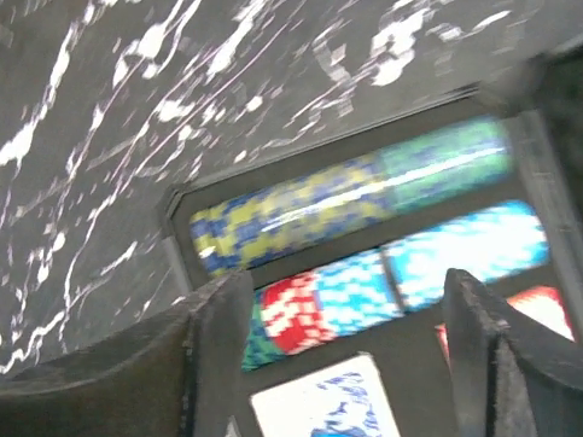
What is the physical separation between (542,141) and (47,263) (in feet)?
1.031

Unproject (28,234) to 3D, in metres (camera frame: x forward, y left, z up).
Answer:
(0.363, 0.166, -0.010)

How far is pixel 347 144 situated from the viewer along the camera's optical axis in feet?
0.962

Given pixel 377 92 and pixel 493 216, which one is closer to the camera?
pixel 493 216

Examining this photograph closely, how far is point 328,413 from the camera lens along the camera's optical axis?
0.275m

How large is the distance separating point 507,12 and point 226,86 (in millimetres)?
198

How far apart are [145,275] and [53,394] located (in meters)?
0.299

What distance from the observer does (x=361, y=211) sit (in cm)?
27.7

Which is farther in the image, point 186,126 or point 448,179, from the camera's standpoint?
point 186,126

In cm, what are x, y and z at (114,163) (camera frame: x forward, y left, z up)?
(36.1, 11.3, 3.6)

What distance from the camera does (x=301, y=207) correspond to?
0.278m

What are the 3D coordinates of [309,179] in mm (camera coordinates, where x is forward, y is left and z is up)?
(284, -11, 21)

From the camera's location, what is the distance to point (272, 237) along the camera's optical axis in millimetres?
280

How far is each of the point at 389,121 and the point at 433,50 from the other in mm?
88

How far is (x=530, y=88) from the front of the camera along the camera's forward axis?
0.278m

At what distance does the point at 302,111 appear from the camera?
35.0 cm

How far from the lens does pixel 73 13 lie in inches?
14.63

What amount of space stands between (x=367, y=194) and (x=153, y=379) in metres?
0.204

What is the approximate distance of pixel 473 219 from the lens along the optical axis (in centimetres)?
27.4

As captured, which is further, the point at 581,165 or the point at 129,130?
the point at 129,130

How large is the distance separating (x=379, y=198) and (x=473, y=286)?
0.158m
